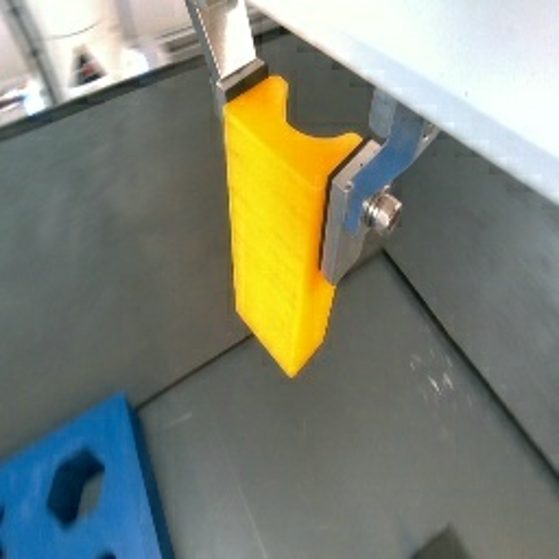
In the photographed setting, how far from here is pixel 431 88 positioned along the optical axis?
7.2 centimetres

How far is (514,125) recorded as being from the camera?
6.5 cm

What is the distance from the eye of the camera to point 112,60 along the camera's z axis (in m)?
0.429

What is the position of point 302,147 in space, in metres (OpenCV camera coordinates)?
(0.010, -0.034, 0.116)

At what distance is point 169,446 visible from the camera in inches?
12.70

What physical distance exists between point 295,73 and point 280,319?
26.4 centimetres

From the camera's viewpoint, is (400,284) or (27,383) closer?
(27,383)

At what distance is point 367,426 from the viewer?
331mm

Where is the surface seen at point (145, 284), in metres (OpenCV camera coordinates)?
(-0.121, 0.004, 0.323)

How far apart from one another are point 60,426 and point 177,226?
0.175 m

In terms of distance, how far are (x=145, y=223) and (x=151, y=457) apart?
0.165m

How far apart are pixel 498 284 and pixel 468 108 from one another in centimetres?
33.4

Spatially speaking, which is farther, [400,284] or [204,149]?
[400,284]

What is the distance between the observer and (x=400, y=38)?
0.073 m

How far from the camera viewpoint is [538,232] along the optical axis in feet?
1.073

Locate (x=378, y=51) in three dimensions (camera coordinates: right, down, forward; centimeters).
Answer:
(2.4, -3.9, 7.7)

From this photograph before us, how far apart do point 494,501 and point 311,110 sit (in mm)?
333

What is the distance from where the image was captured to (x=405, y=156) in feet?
0.322

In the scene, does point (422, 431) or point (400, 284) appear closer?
point (422, 431)

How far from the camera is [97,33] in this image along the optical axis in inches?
15.85

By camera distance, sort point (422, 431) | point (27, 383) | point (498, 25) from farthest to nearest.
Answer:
point (422, 431) > point (27, 383) > point (498, 25)

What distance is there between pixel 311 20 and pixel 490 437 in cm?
35.3

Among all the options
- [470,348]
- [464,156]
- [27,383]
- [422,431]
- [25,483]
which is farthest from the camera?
[464,156]
